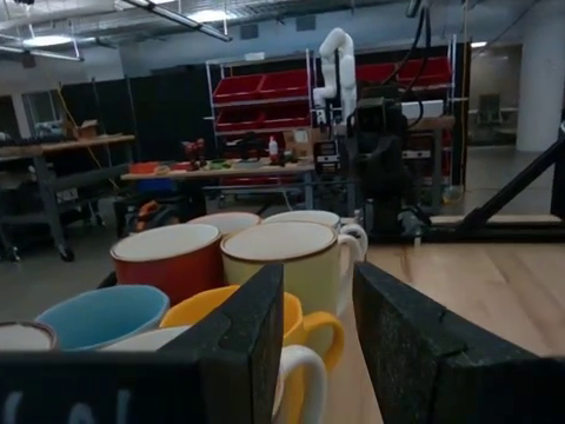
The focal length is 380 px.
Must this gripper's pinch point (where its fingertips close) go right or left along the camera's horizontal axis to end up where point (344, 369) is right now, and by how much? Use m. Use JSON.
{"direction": "right", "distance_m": 0.040}

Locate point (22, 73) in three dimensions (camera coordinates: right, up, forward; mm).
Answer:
(-3535, 1883, 5226)

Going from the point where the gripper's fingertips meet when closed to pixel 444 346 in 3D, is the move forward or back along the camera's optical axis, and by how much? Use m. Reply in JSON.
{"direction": "back", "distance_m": 0.049}

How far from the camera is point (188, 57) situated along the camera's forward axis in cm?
525.9

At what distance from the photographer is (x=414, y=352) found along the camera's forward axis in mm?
67

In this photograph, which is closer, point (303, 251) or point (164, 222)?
point (303, 251)

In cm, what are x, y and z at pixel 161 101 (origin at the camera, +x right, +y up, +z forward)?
(-148.4, 135.4, 472.3)

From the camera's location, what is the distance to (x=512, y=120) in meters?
4.95

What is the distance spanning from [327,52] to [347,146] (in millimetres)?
2309

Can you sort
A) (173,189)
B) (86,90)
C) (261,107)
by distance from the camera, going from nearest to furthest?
1. (173,189)
2. (261,107)
3. (86,90)

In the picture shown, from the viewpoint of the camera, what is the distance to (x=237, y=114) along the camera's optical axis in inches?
160.54

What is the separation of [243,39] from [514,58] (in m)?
3.58

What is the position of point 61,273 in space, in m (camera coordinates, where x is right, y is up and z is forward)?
(-1.924, -0.540, 3.332)

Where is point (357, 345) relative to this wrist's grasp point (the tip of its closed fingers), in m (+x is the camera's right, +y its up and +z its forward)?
(0.058, -0.106, 0.246)

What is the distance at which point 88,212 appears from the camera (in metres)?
4.53

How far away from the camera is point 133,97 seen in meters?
4.83

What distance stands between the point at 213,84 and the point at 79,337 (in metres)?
4.57

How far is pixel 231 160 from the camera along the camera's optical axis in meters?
3.70

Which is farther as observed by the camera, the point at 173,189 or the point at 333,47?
the point at 173,189

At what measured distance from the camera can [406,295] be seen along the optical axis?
0.268ft

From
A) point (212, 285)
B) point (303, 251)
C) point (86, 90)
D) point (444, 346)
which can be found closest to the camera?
point (444, 346)

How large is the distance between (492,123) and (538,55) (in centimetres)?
96.6

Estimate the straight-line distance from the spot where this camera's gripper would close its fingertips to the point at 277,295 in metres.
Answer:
0.03

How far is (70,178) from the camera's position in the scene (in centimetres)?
382.8

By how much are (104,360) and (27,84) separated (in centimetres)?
649.6

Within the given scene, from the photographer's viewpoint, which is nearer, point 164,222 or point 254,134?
point 164,222

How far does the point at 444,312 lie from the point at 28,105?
6.43 metres
